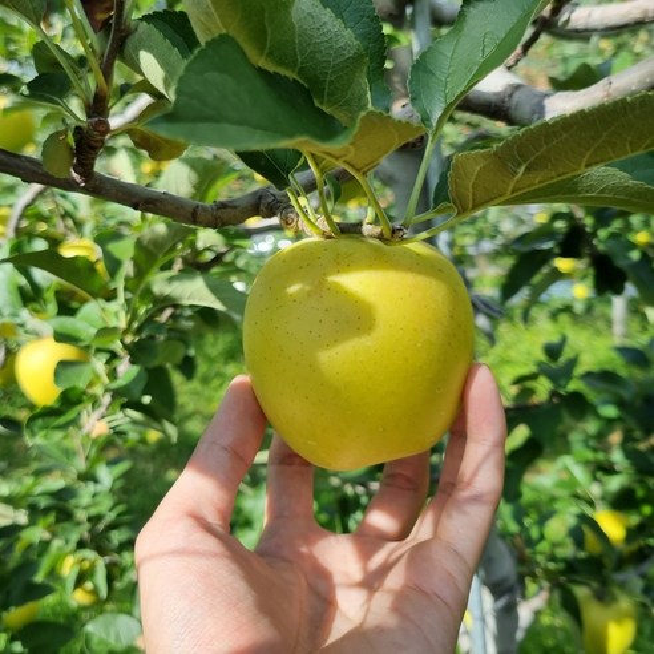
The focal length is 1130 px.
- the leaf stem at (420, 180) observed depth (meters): 0.433
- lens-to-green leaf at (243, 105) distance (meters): 0.334
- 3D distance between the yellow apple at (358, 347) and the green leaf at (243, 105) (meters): 0.124
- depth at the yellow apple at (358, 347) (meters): 0.428
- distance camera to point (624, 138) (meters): 0.369
